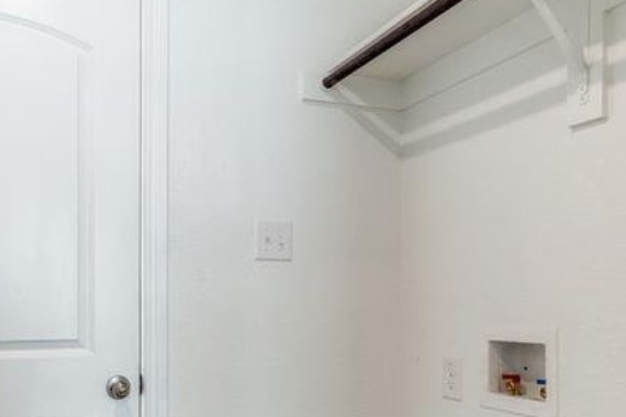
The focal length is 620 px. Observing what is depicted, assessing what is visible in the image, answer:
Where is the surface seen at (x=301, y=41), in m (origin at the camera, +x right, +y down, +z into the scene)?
(-0.05, -0.50, 2.01)

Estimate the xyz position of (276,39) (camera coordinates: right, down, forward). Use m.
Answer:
(-0.13, -0.50, 1.97)

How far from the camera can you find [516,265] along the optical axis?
1635 millimetres

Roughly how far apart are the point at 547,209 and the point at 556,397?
45cm

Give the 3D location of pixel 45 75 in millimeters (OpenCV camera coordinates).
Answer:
(-726, -354, 1648)

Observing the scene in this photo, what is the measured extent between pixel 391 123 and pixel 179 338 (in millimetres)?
981

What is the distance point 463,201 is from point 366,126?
1.38ft

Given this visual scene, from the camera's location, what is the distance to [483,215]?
176cm

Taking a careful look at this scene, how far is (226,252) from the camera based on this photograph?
5.91 feet

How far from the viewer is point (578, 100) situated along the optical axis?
4.95 feet

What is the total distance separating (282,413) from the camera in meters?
1.80

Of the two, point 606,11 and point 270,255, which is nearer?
point 606,11

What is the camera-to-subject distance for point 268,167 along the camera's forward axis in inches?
74.9

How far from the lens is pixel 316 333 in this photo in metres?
1.89

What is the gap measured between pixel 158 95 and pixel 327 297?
0.79 m

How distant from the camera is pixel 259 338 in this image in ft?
5.92

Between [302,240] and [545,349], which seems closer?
[545,349]

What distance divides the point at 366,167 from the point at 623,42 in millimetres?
794

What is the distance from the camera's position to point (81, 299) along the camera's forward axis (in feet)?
5.27

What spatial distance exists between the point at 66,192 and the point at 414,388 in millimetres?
1215

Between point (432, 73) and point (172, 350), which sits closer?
point (172, 350)
